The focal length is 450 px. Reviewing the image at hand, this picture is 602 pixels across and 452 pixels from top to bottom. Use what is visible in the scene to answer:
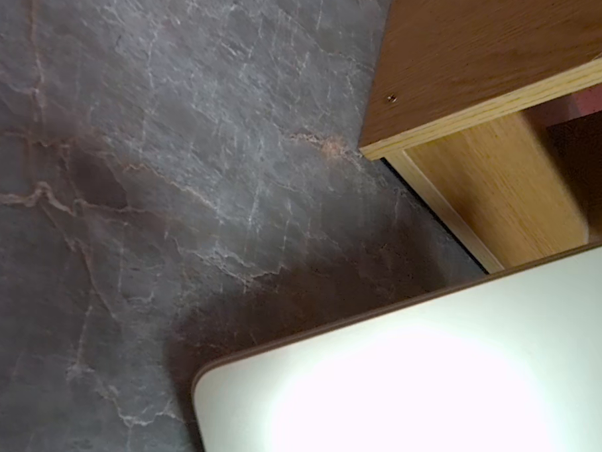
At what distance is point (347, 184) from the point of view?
0.251m

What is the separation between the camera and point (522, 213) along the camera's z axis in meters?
0.376

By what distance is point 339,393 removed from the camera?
0.162 m

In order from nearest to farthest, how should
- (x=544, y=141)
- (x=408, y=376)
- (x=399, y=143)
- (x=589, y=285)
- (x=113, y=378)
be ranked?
1. (x=113, y=378)
2. (x=408, y=376)
3. (x=589, y=285)
4. (x=399, y=143)
5. (x=544, y=141)

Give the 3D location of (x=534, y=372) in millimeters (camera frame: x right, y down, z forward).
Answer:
(86, 53, 183)

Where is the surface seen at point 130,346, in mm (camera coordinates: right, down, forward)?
(-59, 39, 144)

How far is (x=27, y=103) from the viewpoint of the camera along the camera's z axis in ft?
0.432

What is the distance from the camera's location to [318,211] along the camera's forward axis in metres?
0.230

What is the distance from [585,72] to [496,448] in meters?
0.138

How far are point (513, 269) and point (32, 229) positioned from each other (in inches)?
6.83

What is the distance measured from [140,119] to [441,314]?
13.0 cm

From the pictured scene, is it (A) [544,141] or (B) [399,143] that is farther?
(A) [544,141]

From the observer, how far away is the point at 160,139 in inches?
6.57

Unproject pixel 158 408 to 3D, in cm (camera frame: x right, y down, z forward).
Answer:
(-5.0, 6.0, 14.7)

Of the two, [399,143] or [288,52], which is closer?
[288,52]

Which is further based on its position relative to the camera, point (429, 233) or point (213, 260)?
point (429, 233)

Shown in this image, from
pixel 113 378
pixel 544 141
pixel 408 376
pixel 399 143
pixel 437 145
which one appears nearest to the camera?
pixel 113 378

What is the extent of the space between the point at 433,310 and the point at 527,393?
48 millimetres

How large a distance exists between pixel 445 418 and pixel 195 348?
0.314 ft

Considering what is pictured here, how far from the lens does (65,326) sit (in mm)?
128

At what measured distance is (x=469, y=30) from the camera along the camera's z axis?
0.249 metres

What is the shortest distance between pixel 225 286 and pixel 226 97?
0.077 meters

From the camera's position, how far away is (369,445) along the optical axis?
0.164 m
